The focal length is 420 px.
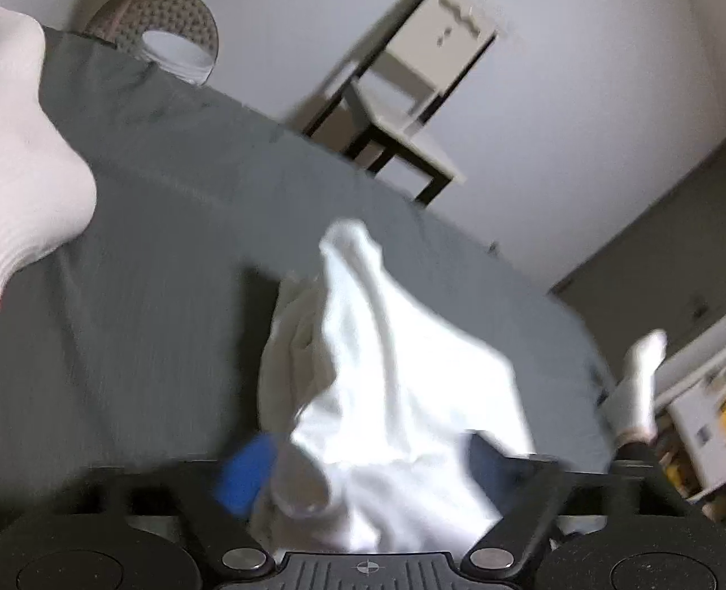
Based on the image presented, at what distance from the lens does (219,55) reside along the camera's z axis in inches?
49.78

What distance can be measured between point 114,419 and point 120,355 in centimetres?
2.9

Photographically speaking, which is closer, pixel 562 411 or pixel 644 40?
pixel 562 411

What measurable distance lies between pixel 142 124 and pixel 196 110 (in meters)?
0.07

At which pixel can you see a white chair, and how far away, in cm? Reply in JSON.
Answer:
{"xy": [414, 85], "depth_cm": 149.6}

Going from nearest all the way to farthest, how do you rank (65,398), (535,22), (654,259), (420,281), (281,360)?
(65,398) → (281,360) → (420,281) → (535,22) → (654,259)

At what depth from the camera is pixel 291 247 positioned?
0.963ft

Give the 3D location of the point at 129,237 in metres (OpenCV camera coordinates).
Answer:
(-0.121, -0.033, 0.196)

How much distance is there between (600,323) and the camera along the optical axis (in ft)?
8.06

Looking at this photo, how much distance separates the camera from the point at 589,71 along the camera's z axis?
1587 millimetres

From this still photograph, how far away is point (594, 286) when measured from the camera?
2.57 meters

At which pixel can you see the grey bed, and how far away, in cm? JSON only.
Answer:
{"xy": [142, 295], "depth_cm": 18.3}

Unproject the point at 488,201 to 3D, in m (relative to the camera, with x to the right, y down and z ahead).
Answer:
(0.629, -0.482, 2.062)

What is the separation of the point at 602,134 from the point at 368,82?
129.7 cm

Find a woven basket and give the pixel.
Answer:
[164,22]

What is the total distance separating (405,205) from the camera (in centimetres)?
52.7

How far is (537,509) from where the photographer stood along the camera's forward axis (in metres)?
0.07

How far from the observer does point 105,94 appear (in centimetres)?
25.5

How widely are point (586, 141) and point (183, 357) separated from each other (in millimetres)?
2262

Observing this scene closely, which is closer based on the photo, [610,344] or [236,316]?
[236,316]
